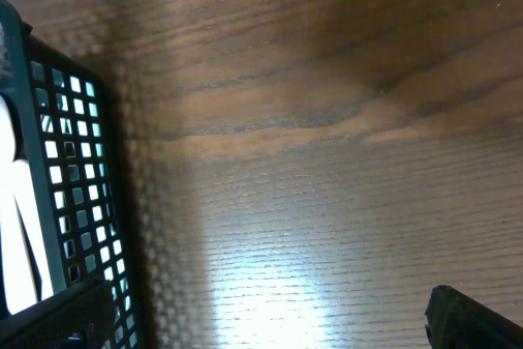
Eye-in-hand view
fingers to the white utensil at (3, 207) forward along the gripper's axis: 132 millimeters
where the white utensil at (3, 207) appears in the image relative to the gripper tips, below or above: Above
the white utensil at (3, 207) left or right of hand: Left
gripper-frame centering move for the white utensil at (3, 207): 186 millimeters to the left and 40 millimeters down
